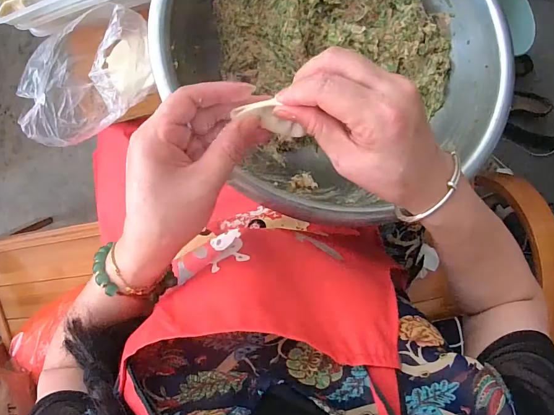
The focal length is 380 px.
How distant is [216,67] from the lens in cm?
44.6

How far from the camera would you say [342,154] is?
23.6 cm

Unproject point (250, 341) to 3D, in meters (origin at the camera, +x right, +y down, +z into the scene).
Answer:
(-0.017, 0.090, 0.243)

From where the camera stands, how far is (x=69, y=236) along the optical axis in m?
0.598

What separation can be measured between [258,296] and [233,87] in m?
0.136

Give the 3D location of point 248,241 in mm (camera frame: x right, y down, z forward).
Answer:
(-22, 27, 303)

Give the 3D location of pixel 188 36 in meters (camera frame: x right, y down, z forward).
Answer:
(-0.092, -0.189, 0.380)

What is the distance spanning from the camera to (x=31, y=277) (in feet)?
2.485

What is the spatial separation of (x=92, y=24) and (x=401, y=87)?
0.418 meters

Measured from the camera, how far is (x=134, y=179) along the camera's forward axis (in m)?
0.226

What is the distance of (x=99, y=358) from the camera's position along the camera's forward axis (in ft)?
0.715

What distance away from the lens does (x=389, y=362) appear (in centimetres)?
21.9

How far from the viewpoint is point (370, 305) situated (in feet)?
0.856

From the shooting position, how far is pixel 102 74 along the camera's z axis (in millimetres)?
369
